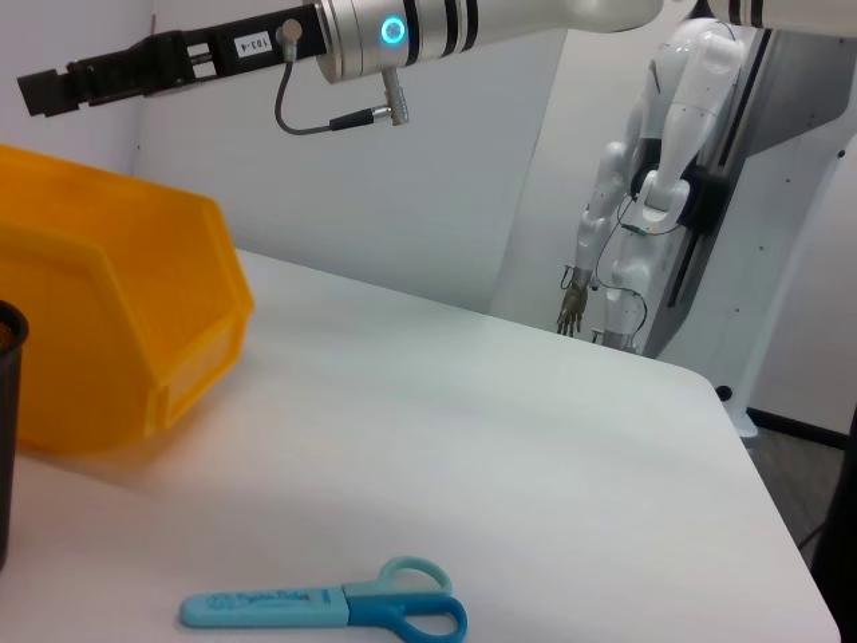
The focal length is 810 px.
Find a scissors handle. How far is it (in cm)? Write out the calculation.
Position in the image: (388, 612)
Opposite edges: (350, 618), (466, 618)
Size in the image = 466 - 350 = 116 px
Physical size ~ 5.3 cm
Distance = focal length * physical size / size in the image = 810 * 5.3 / 116 = 37.0 cm
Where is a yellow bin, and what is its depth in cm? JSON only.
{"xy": [135, 344], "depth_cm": 38.1}
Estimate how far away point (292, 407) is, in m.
0.529
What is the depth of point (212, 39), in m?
0.445
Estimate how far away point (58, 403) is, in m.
0.402
